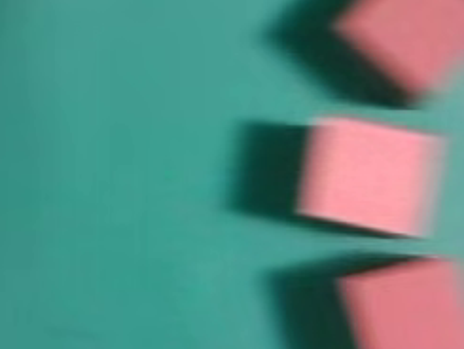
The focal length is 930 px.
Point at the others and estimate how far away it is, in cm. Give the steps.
Position in the image: (372, 177)
Opposite edges: (359, 227), (380, 123)
Size in the image = √((380 − 359)² + (227 − 123)²) = 106 px
True size ≈ 2.9 cm
Depth = focal length × true size / size in the image = 930 × 2.9 / 106 = 25.4 cm
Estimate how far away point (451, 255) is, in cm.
28.0
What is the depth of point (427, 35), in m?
0.26
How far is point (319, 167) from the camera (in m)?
0.26
